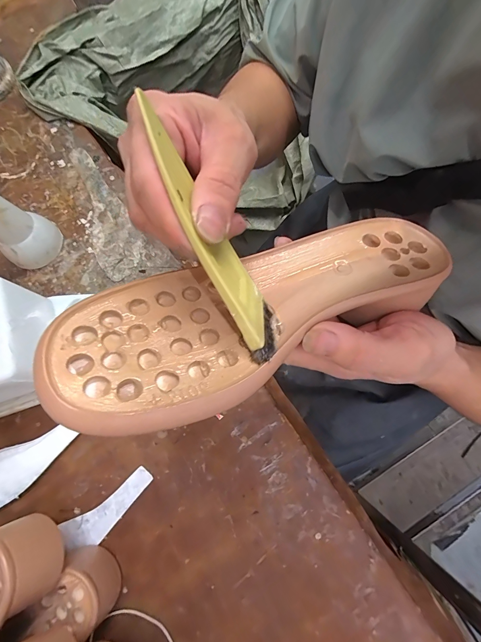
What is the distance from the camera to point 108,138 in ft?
1.58

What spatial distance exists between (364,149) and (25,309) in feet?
1.10

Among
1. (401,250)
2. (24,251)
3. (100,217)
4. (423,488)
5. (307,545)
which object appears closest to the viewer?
(401,250)

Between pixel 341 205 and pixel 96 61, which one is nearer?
pixel 341 205

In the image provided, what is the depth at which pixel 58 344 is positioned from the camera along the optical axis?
0.498ft

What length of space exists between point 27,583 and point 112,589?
94 mm

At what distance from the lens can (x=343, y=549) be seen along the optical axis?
32.4 centimetres

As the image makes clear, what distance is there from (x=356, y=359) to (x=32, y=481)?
37.0 centimetres

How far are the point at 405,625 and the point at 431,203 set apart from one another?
0.40 meters

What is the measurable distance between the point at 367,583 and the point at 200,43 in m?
0.82

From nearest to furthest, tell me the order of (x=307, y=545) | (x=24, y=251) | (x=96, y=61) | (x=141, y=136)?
(x=141, y=136) < (x=307, y=545) < (x=24, y=251) < (x=96, y=61)

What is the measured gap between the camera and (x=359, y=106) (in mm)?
249

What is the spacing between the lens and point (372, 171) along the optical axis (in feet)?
0.85

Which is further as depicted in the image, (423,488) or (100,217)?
(423,488)

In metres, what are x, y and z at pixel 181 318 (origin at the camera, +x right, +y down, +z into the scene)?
(-0.034, -0.002, 0.184)

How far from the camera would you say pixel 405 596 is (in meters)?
0.31

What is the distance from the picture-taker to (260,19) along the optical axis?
550mm

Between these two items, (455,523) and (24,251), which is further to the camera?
(455,523)

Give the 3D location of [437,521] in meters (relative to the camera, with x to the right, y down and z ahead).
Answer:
(0.341, 0.347, 0.543)

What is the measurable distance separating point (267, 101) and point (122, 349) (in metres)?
0.26

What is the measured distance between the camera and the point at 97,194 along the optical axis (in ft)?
1.41

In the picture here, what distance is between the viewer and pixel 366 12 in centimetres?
22.2

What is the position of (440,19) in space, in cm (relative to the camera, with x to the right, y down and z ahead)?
(12.3, -18.4, 19.2)
